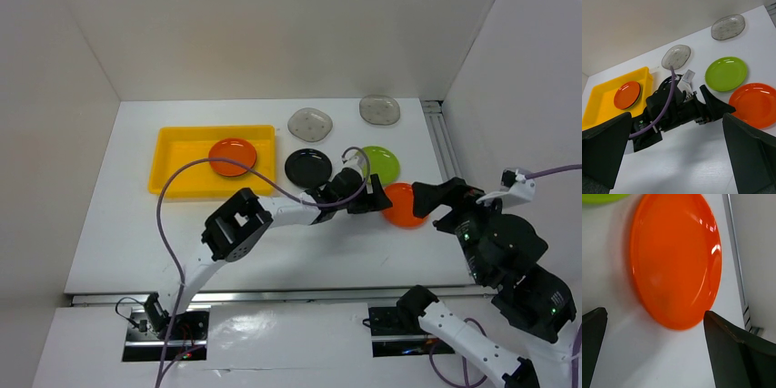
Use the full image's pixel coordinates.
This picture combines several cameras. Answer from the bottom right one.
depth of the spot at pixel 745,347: 0.079 m.
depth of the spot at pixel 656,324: 0.197 m.
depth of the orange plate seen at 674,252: 0.208 m.
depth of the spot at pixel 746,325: 0.458 m.
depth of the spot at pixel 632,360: 0.174 m.
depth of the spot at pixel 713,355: 0.121 m.
